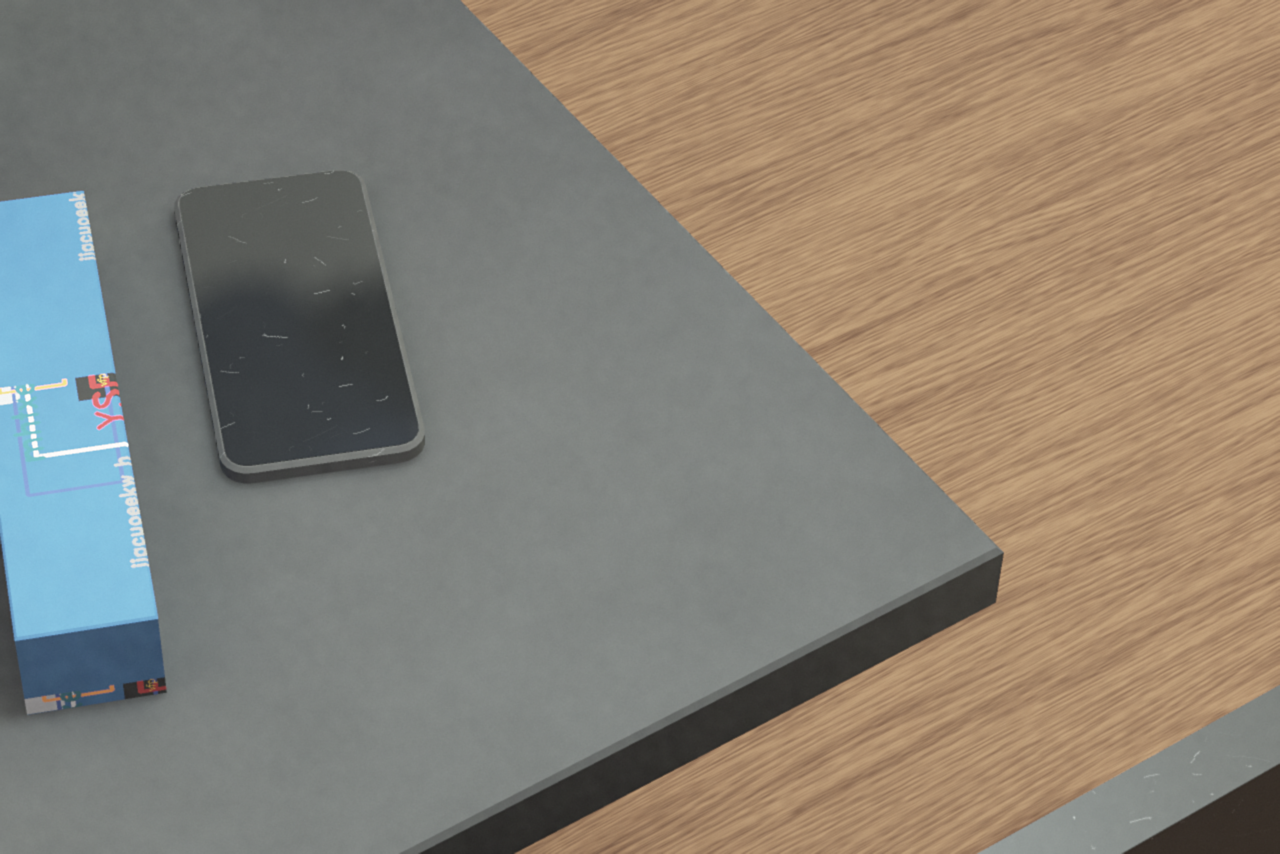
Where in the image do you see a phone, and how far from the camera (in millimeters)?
(297, 327), 1176 millimeters

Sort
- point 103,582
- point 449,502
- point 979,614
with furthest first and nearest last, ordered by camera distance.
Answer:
point 979,614 → point 449,502 → point 103,582

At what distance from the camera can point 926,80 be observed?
8.127 feet

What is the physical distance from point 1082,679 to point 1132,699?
3.4 cm

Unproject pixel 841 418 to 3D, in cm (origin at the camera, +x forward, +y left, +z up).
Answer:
(116.4, -7.0, 0.3)

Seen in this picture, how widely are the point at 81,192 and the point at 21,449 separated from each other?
12.5 cm

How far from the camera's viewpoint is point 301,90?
1.28 metres

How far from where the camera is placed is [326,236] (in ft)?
3.96

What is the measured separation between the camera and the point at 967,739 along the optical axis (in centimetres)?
204.6

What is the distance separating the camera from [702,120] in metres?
2.44

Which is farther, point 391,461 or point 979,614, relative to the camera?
point 979,614

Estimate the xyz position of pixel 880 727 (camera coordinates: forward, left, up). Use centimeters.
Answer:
(205.0, -14.8, -18.5)

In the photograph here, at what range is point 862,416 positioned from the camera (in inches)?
45.85

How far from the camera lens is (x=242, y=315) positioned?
117.9cm

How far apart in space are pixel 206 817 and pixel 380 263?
0.25 metres

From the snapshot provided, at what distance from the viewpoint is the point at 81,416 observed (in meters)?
1.10

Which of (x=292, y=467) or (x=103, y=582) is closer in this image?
(x=103, y=582)

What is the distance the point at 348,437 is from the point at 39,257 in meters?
0.13
